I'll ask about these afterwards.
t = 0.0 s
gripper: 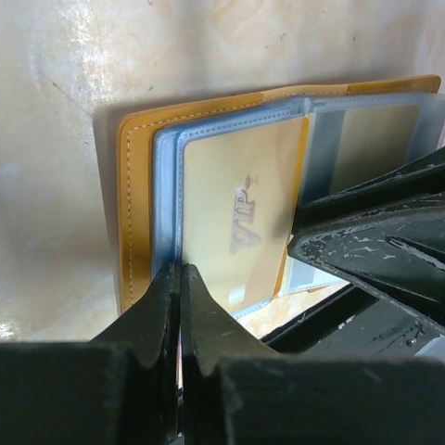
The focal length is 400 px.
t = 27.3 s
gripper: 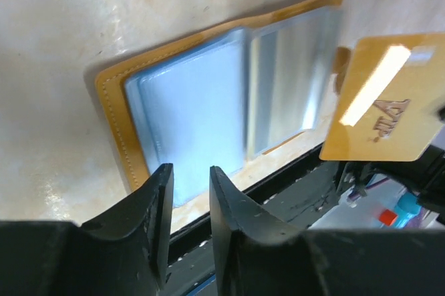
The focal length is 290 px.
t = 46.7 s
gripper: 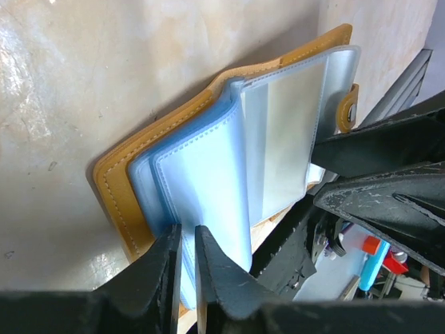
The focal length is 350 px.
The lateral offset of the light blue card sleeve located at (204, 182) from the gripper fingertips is 0.8 centimetres right.
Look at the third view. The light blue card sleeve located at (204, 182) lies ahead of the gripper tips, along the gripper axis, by 1.1 centimetres.
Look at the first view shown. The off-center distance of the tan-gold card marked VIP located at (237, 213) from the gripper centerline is 2.2 centimetres right.
